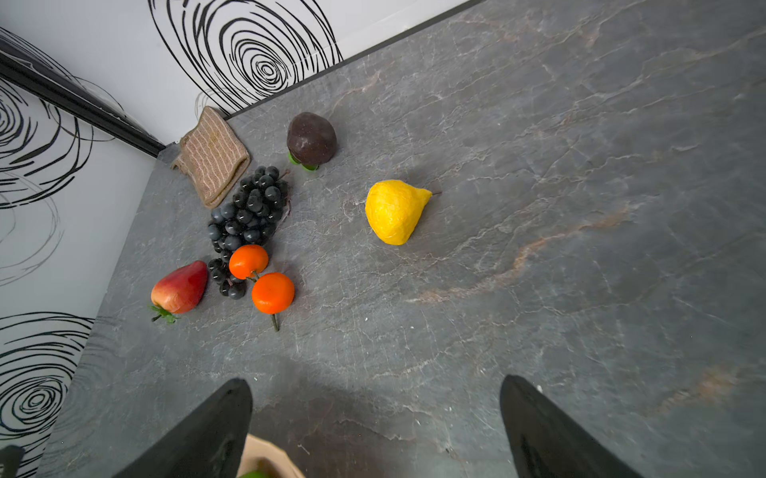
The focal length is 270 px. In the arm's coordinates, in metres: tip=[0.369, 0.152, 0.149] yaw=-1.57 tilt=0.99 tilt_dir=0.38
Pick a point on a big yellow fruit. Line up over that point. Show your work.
Big yellow fruit: at (397, 201)
Where the gripper would land: (459, 375)
Gap right in the image ~ -0.024 m
Gap up in the image ~ 0.125 m
Image right, in the arm's axes = (cos(yaw), sin(yaw)) = (cos(-1.57), sin(-1.57)) = (0.001, -1.000)
Image up, in the arm's axes = (-sin(yaw), cos(yaw)) = (1.000, 0.001)
Move = gap right * image right + gap up * image up = -0.024 * (0.001, -1.000) + 0.125 * (1.000, 0.001) = (0.125, 0.024) m
Target = tip + move = (0.369, 0.152) + (0.125, 0.024) = (0.494, 0.176) m
Length of the move = sqrt(0.125**2 + 0.024**2) = 0.127 m
Lined up already (within 0.02 m)? 0.127 >= 0.02, so no
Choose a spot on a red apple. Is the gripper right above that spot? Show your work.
Red apple: at (176, 292)
Where the gripper would land: (459, 375)
Gap right in the image ~ -0.348 m
Gap up in the image ~ 0.090 m
Image right, in the arm's axes = (cos(yaw), sin(yaw)) = (cos(-1.57), sin(-1.57)) = (0.001, -1.000)
Image up, in the arm's axes = (-sin(yaw), cos(yaw)) = (1.000, 0.001)
Move = gap right * image right + gap up * image up = -0.348 * (0.001, -1.000) + 0.090 * (1.000, 0.001) = (0.090, 0.348) m
Target = tip + move = (0.369, 0.152) + (0.090, 0.348) = (0.459, 0.500) m
Length of the move = sqrt(0.090**2 + 0.348**2) = 0.359 m
Lined up (within 0.02 m)? 0.359 >= 0.02, so no
